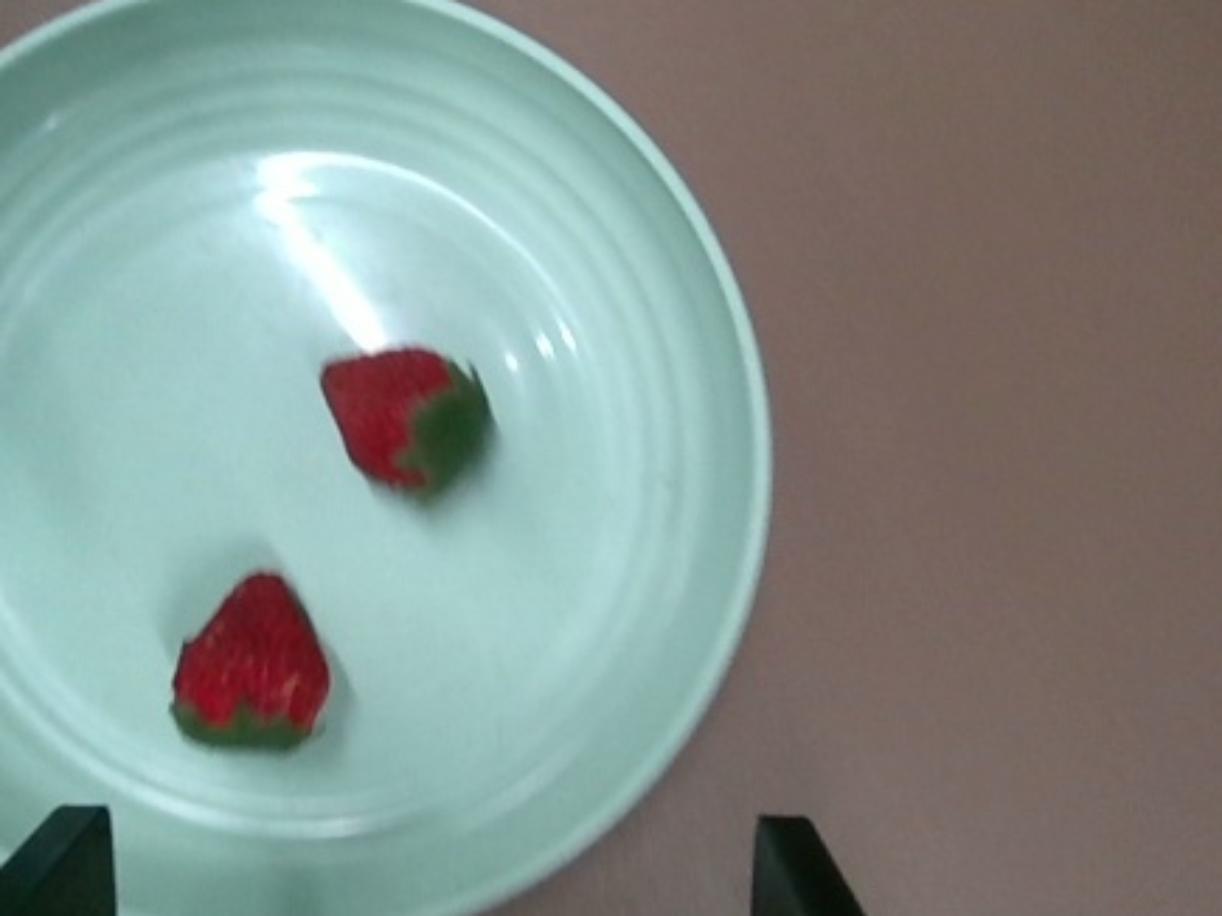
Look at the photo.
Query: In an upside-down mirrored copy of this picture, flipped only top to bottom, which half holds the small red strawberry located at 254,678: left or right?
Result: left
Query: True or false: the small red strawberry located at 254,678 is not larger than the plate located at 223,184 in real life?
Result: true
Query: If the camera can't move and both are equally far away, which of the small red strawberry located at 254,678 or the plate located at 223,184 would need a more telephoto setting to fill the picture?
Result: the small red strawberry
